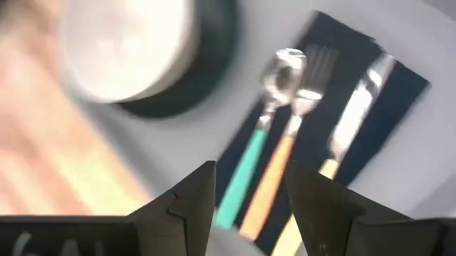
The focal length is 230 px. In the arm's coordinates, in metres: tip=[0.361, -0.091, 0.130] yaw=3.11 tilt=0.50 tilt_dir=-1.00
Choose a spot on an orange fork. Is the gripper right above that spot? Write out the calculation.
Orange fork: pixel (289, 142)
Where the gripper would land: (277, 154)
Gap right in the picture ≈ 0.012 m
Gap up in the picture ≈ 0.011 m
Picture right, in the arm's axes = (cos(yaw), sin(yaw)) = (cos(3.11), sin(3.11)) = (-1.000, 0.032)
Picture up, in the arm's axes = (-sin(yaw), cos(yaw)) = (-0.032, -1.000)
Move = gap right · picture right + gap up · picture up = 0.012 · (-1.000, 0.032) + 0.011 · (-0.032, -1.000) = (-0.012, -0.011) m
New position = tip + move = (0.361, -0.091) + (-0.012, -0.011) = (0.349, -0.102) m
Length of the move = √((-0.012)² + (-0.011)²) = 0.016 m
Lined up (within 0.02 m)? 0.016 < 0.02, so yes
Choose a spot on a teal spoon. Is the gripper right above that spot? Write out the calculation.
Teal spoon: pixel (260, 131)
Where the gripper would land: (277, 154)
Gap right in the picture ≈ -0.018 m
Gap up in the picture ≈ 0.022 m
Picture right, in the arm's axes = (cos(yaw), sin(yaw)) = (cos(3.11), sin(3.11)) = (-1.000, 0.032)
Picture up, in the arm's axes = (-sin(yaw), cos(yaw)) = (-0.032, -1.000)
Move = gap right · picture right + gap up · picture up = -0.018 · (-1.000, 0.032) + 0.022 · (-0.032, -1.000) = (0.017, -0.023) m
New position = tip + move = (0.361, -0.091) + (0.017, -0.023) = (0.378, -0.114) m
Length of the move = √(0.017² + (-0.023)²) = 0.029 m
Lined up (within 0.02 m)? 0.029 ≥ 0.02, so no
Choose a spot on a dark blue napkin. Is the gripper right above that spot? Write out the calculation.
Dark blue napkin: pixel (402, 96)
Where the gripper would land: (277, 154)
Gap right in the picture ≈ 0.107 m
Gap up in the picture ≈ 0.052 m
Picture right, in the arm's axes = (cos(yaw), sin(yaw)) = (cos(3.11), sin(3.11)) = (-1.000, 0.032)
Picture up, in the arm's axes = (-sin(yaw), cos(yaw)) = (-0.032, -1.000)
Move = gap right · picture right + gap up · picture up = 0.107 · (-1.000, 0.032) + 0.052 · (-0.032, -1.000) = (-0.109, -0.049) m
New position = tip + move = (0.361, -0.091) + (-0.109, -0.049) = (0.252, -0.140) m
Length of the move = √((-0.109)² + (-0.049)²) = 0.120 m
Lined up (within 0.02 m)? 0.120 ≥ 0.02, so no
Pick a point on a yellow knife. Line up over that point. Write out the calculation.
Yellow knife: pixel (342, 142)
Where the gripper would land: (277, 154)
Gap right in the picture ≈ 0.058 m
Gap up in the picture ≈ 0.012 m
Picture right, in the arm's axes = (cos(yaw), sin(yaw)) = (cos(3.11), sin(3.11)) = (-1.000, 0.032)
Picture up, in the arm's axes = (-sin(yaw), cos(yaw)) = (-0.032, -1.000)
Move = gap right · picture right + gap up · picture up = 0.058 · (-1.000, 0.032) + 0.012 · (-0.032, -1.000) = (-0.058, -0.010) m
New position = tip + move = (0.361, -0.091) + (-0.058, -0.010) = (0.303, -0.101) m
Length of the move = √((-0.058)² + (-0.010)²) = 0.059 m
Lined up to begin with (within 0.02 m)? 0.059 ≥ 0.02, so no
